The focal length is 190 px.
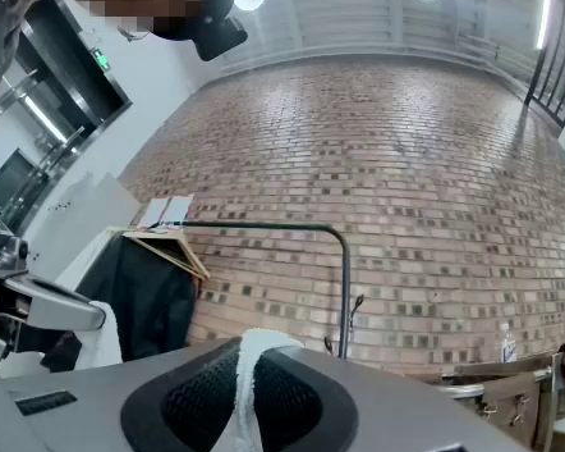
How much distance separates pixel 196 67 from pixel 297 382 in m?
4.75

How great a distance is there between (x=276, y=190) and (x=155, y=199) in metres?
1.03

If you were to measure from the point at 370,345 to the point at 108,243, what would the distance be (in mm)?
1115

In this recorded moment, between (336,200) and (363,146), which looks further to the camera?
(363,146)

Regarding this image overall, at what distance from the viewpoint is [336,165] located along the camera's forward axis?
1200 mm

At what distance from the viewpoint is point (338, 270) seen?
832 millimetres

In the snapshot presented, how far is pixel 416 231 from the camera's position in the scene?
0.87 meters

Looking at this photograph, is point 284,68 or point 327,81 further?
point 284,68

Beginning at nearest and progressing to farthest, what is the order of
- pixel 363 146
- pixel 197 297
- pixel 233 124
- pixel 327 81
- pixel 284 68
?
pixel 197 297, pixel 363 146, pixel 233 124, pixel 327 81, pixel 284 68

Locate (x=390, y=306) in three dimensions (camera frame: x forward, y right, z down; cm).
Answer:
(71.4, 44.9, 31.8)

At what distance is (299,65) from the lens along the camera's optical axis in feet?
8.89

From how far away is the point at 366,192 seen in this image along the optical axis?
1.04 m

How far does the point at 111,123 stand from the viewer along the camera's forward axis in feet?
5.54

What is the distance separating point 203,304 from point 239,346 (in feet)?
2.84

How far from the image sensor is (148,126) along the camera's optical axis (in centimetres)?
225.4

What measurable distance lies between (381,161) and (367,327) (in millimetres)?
968

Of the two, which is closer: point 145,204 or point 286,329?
point 286,329

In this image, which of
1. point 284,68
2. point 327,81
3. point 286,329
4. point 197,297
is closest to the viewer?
point 286,329

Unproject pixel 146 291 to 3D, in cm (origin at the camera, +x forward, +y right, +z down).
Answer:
(62.6, -54.1, 26.2)

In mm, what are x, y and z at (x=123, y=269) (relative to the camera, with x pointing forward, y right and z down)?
(577, -610, 165)

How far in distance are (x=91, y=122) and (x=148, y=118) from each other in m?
0.94

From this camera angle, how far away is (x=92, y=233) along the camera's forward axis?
0.96 m

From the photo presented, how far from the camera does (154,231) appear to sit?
0.76 metres
